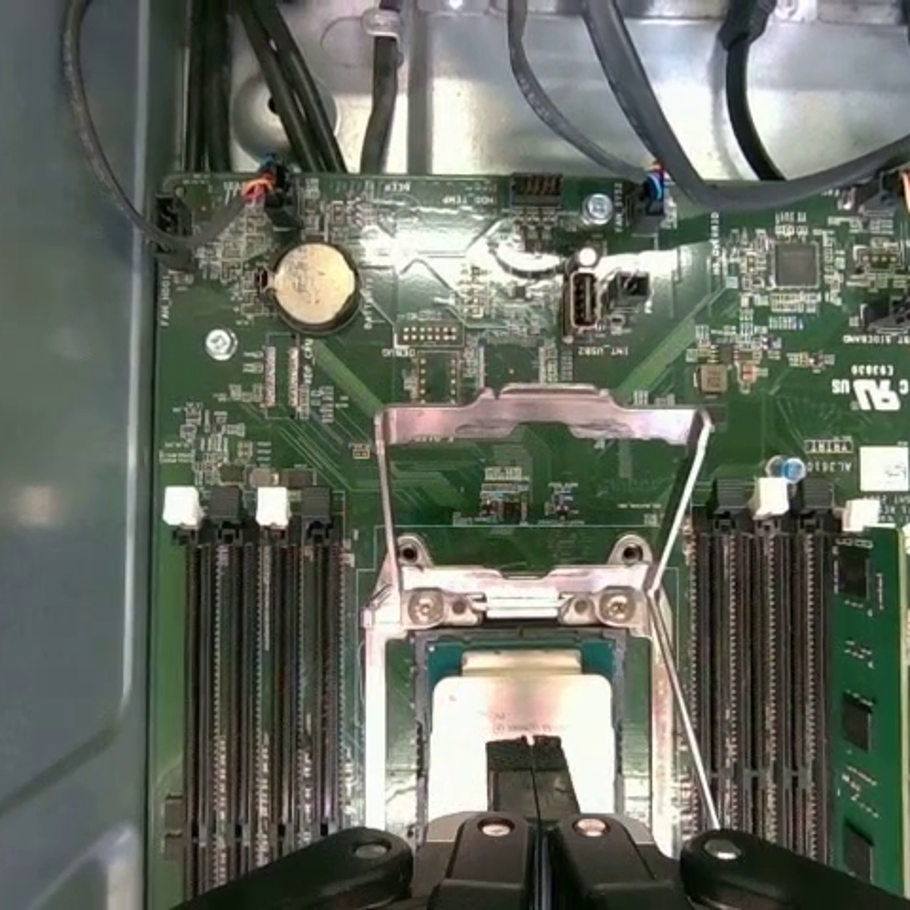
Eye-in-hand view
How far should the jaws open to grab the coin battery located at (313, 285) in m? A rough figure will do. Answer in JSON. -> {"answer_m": 0.02}
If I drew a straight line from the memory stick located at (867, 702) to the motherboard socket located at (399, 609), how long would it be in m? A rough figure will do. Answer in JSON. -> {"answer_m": 0.11}
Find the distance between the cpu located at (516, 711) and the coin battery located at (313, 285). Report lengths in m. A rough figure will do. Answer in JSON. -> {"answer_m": 0.11}
